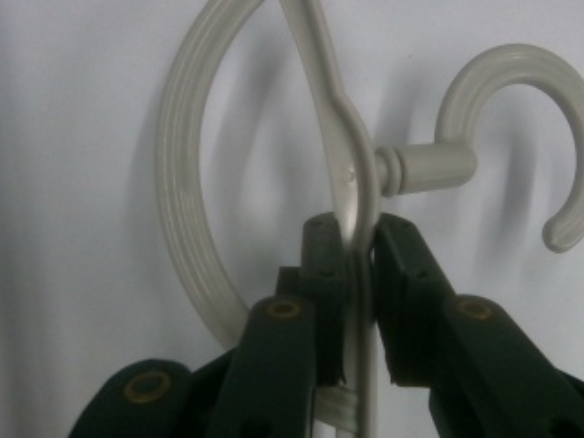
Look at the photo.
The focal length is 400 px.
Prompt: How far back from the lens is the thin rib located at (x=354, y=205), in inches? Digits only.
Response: 3.4

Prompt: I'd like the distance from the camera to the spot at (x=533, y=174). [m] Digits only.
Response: 0.147

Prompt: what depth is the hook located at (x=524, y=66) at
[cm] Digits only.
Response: 9.2

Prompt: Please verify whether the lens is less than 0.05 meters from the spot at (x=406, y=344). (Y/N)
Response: N

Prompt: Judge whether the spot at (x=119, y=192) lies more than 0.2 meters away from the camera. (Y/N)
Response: N

